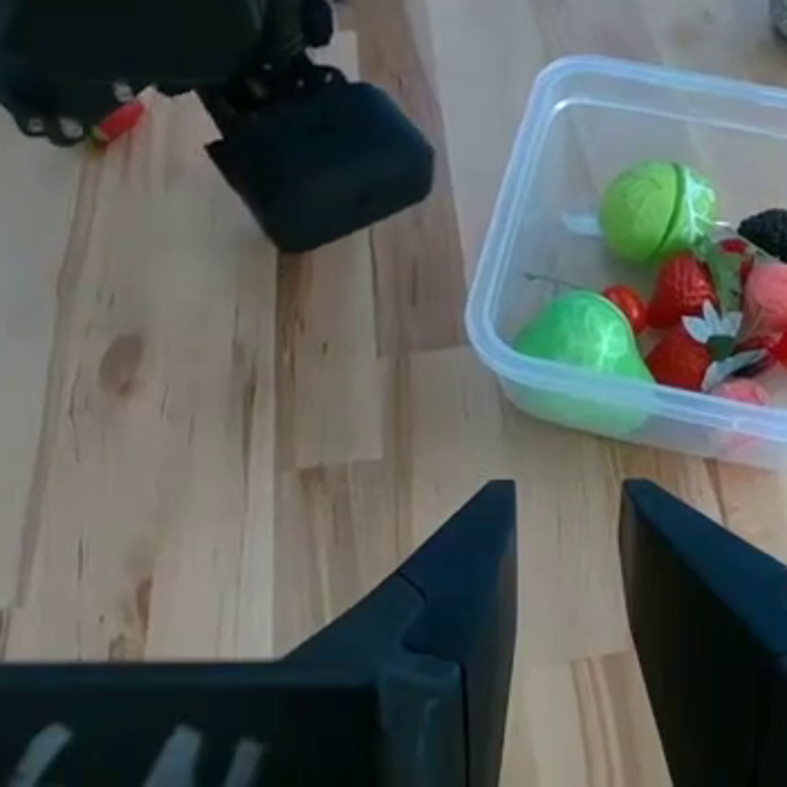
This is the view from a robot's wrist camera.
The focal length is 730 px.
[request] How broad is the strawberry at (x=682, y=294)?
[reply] Measured across, the strawberry at (x=682, y=294) comes to 1.1 inches.
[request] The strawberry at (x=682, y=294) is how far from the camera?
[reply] The distance between the camera and the strawberry at (x=682, y=294) comes out to 12.1 inches.
